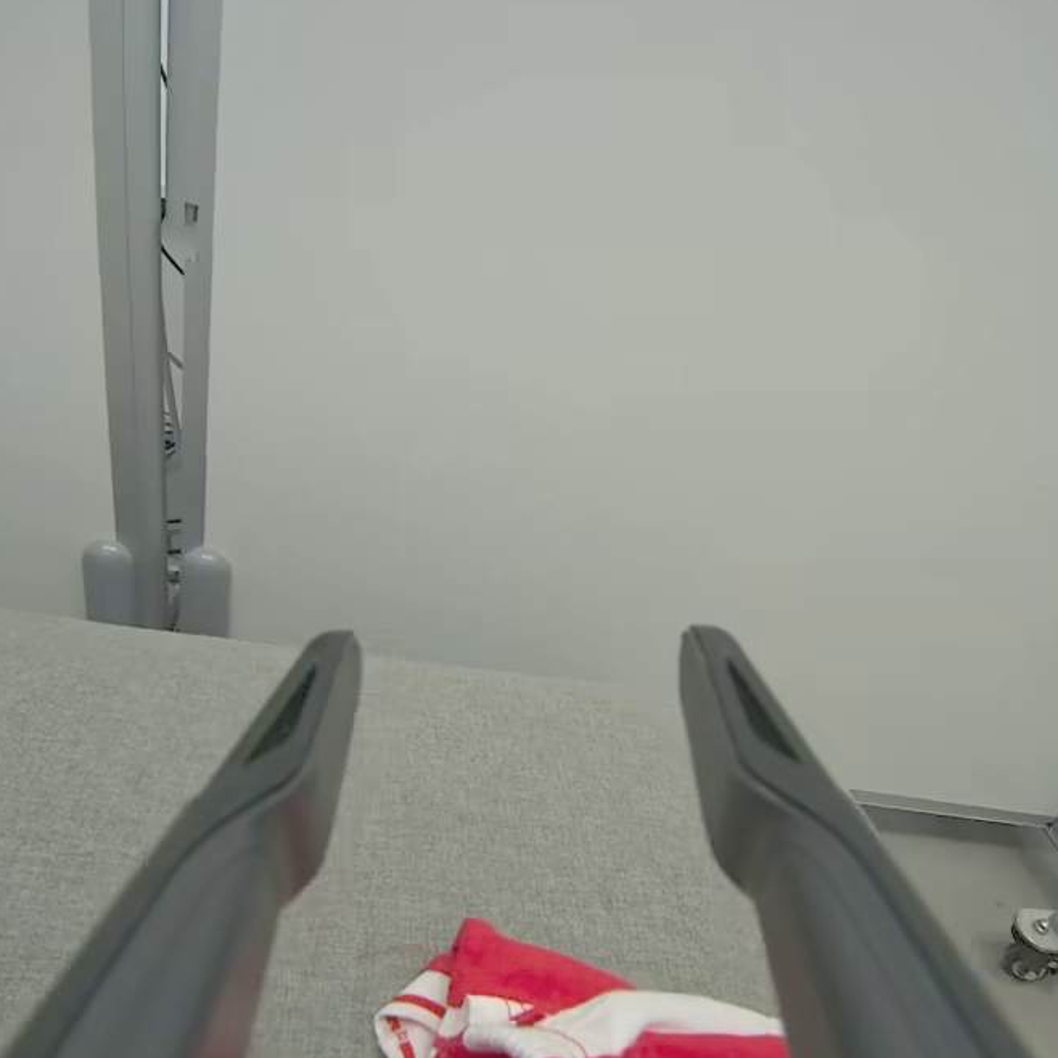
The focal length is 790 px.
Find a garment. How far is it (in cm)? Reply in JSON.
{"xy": [489, 1047], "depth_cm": 19.4}
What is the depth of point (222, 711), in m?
0.34
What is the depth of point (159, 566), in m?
0.63
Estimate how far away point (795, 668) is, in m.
0.70
